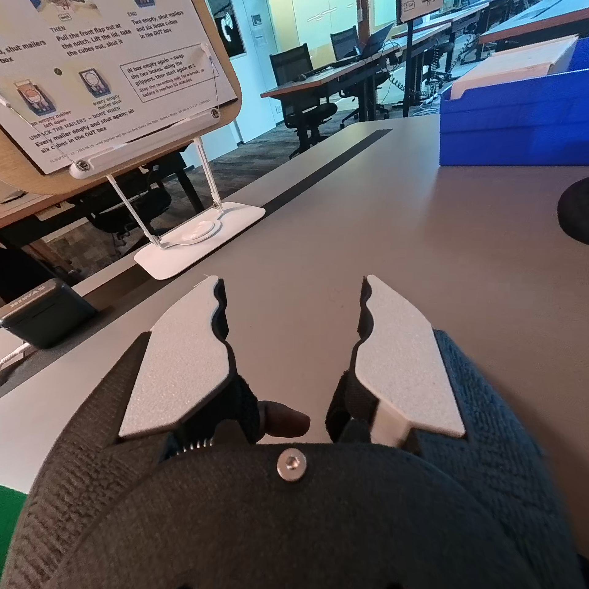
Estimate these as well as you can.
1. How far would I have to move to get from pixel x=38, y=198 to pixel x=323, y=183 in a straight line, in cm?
I get 149.0 centimetres.
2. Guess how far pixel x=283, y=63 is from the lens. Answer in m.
Depth: 2.641 metres.
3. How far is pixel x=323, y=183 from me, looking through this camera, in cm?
Roughly 49.4 centimetres from the viewpoint.
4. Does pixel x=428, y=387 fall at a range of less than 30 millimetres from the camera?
No
